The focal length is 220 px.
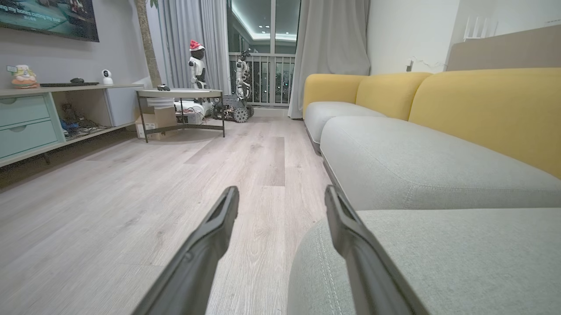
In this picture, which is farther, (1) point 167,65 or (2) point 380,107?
(1) point 167,65

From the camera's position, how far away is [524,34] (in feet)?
3.558

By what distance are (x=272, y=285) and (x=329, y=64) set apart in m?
3.285

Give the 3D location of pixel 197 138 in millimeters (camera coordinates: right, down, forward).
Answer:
(-840, -196, 2236)

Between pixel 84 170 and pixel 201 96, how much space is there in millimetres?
1025

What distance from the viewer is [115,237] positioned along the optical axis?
84.1 cm

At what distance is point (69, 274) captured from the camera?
2.187ft

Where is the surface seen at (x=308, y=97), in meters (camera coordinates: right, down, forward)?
(0.369, -0.775, 2.815)

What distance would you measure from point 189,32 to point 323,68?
2.052 m

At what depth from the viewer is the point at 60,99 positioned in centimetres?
174.6

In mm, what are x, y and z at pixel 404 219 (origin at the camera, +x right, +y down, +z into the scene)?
(219, 107, 383)

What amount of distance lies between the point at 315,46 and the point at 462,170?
125.72 inches

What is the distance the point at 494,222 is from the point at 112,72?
298.7 cm

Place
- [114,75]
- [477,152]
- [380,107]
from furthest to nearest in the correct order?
[114,75] > [380,107] > [477,152]

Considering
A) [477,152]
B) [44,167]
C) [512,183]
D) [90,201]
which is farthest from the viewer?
[44,167]

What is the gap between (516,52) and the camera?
44.16 inches

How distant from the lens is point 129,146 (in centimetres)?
195.2

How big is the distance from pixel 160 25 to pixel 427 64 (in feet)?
10.771

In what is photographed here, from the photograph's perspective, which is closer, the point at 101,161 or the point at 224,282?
the point at 224,282

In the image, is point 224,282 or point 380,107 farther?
point 380,107

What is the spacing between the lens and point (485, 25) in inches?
60.69

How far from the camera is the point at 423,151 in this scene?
0.756m

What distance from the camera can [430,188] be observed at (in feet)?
1.824
